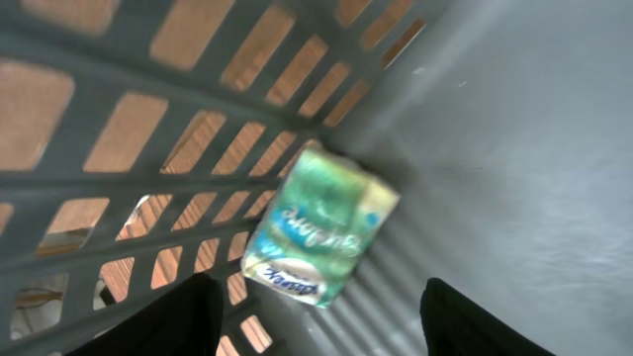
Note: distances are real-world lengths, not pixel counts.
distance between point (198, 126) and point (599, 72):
6.4 in
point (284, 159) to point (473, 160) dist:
3.6 in
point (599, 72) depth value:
5.3 in
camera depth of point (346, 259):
6.2 in
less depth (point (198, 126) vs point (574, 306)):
point (198, 126)
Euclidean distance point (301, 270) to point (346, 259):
0.9 in
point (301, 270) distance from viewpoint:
6.2 in
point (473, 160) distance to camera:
6.1 in
